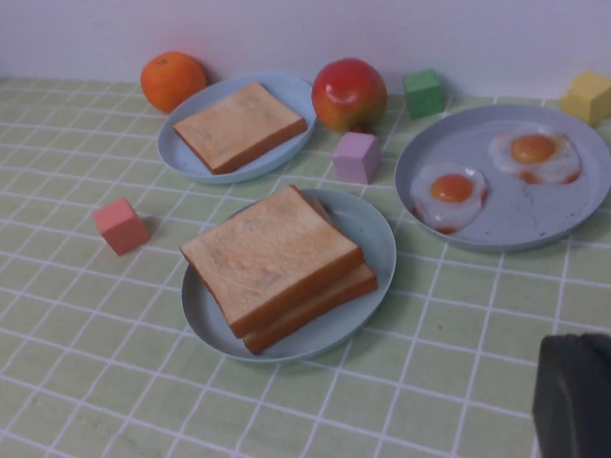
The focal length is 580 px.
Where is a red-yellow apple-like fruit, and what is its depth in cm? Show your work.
Location: (349, 97)
Endpoints: (312, 95), (387, 95)
Size in the image = 387 - 312 = 75 px
Real size ~ 7.6 cm
Distance = focal length * real size / size in the image = 580 * 7.6 / 75 = 58.8 cm
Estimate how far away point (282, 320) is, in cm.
44.8
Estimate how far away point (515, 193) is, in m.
0.513
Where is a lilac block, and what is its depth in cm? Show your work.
Location: (357, 153)
Endpoints: (353, 183), (360, 133)
Size in the image = sqrt((360 - 353)**2 + (183 - 133)**2) = 50 px
Real size ~ 4.8 cm
Distance = focal length * real size / size in the image = 580 * 4.8 / 50 = 55.7 cm
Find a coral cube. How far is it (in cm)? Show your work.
Location: (119, 224)
Endpoints: (107, 204), (133, 248)
Size in the image = sqrt((133 - 107)**2 + (248 - 204)**2) = 51 px
Real size ~ 4.9 cm
Distance = focal length * real size / size in the image = 580 * 4.9 / 51 = 55.7 cm
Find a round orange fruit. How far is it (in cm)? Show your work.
Location: (173, 75)
Endpoints: (145, 97), (196, 60)
Size in the image = sqrt((196 - 145)**2 + (97 - 60)**2) = 63 px
Real size ~ 7.6 cm
Distance = focal length * real size / size in the image = 580 * 7.6 / 63 = 70.0 cm
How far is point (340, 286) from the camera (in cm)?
45.8
